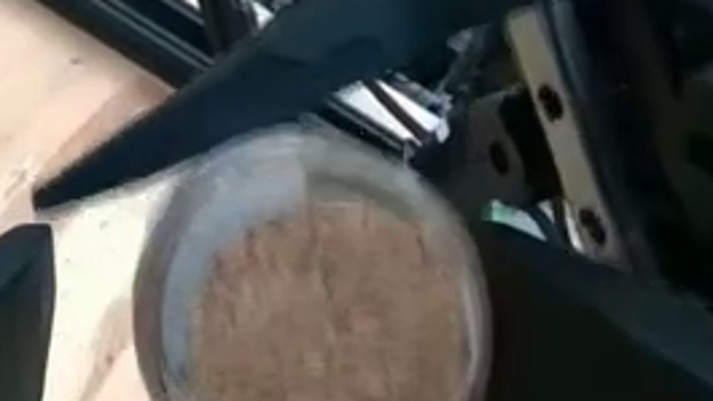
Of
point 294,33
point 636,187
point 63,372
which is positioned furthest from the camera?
point 63,372

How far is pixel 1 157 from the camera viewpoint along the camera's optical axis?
0.372m

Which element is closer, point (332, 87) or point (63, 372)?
point (332, 87)

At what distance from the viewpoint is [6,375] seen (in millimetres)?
83

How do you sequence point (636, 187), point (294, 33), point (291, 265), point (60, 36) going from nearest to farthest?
1. point (291, 265)
2. point (294, 33)
3. point (636, 187)
4. point (60, 36)

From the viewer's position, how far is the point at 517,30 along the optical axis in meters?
0.141

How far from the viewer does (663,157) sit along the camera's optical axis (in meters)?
0.136

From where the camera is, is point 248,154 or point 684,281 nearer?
point 248,154

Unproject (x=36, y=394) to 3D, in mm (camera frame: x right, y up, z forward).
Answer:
(-36, -22, 94)

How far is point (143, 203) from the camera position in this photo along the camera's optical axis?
40.9 cm

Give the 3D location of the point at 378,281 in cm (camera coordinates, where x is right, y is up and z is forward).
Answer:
(0.2, -0.8, 9.6)

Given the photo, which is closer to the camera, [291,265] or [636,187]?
[291,265]

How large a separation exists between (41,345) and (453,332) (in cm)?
4.5

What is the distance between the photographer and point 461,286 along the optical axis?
9.9 centimetres

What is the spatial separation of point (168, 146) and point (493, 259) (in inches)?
1.75

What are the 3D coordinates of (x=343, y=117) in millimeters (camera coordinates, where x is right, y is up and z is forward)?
(-10, 52, 549)

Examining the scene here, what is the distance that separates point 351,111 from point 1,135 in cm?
23.6

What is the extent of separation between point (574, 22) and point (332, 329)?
67mm

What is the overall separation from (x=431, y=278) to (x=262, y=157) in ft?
0.073

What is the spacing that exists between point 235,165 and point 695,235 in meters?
0.074

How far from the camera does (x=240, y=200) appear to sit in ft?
0.310

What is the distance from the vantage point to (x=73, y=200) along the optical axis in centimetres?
11.5

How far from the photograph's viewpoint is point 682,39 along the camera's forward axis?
12.7 centimetres
